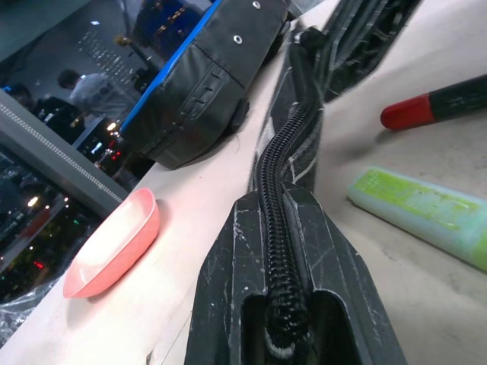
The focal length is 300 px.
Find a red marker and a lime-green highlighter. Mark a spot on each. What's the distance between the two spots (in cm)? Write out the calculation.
Red marker: at (452, 102), depth ≈ 17.5 cm
Lime-green highlighter: at (447, 217), depth ≈ 13.1 cm
Difference in the image plane ≈ 7.1 cm
Depth difference = 17.5 − 13.1 = 4.4 cm
Straight-line distance = √(difference in the image plane² + depth difference²) = √(7.1² + 4.4²) = 8.4 cm
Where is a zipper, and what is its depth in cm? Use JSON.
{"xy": [288, 332], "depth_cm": 5.8}
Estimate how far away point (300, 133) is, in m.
0.11
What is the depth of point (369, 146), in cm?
21.7
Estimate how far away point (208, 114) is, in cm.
40.9
